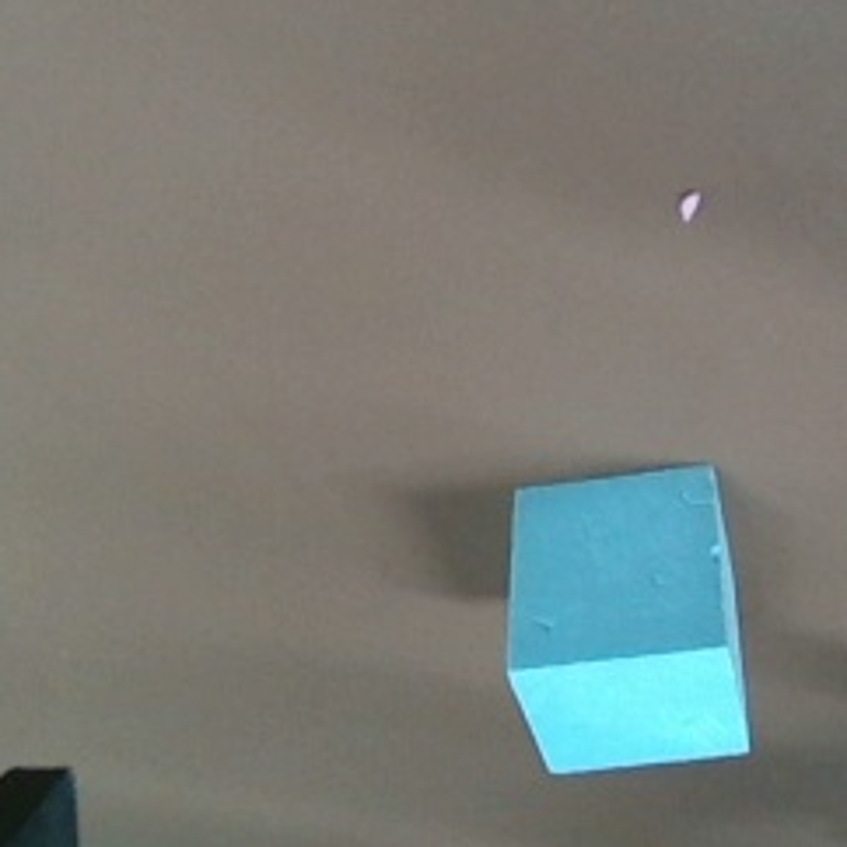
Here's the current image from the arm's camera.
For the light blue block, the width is 2.4 inches.
